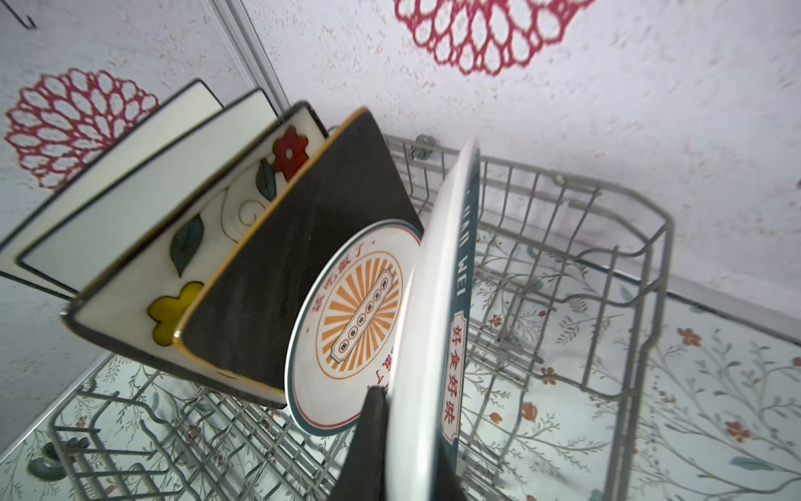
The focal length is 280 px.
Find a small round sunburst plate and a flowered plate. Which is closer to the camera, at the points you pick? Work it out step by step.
Small round sunburst plate: pixel (343, 332), depth ≈ 22.9 cm
Flowered plate: pixel (126, 314), depth ≈ 17.7 cm
Depths: 17.7 < 22.9
Closer to the camera: flowered plate
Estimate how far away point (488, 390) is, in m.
0.288
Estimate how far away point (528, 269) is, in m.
0.352
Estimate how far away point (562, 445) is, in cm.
25.7
